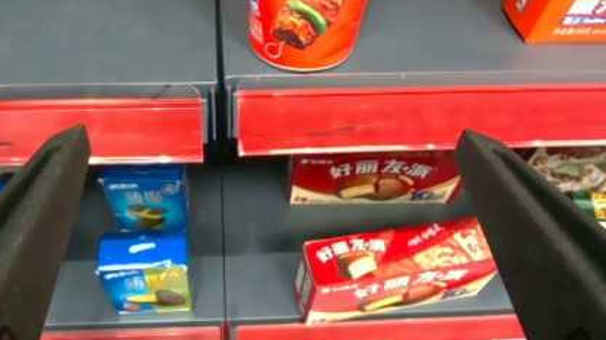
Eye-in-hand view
> What is the distance between the camera and the surface at (60, 305)? Reply in plain English.
The image puts the surface at (60, 305) at a depth of 20.4 in.
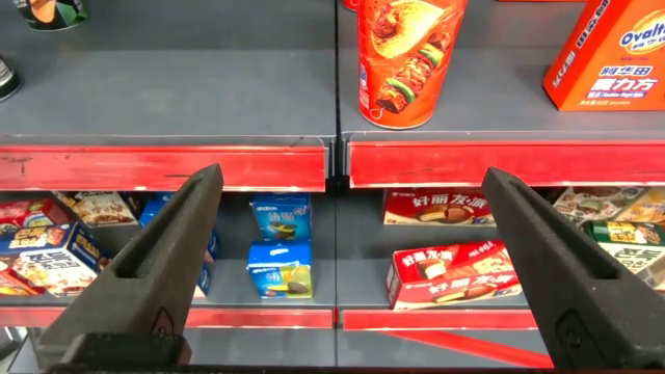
> What is the distance between the camera and the surface at (493, 139)? Reply in plain English.
The image puts the surface at (493, 139) at a depth of 11.1 in.
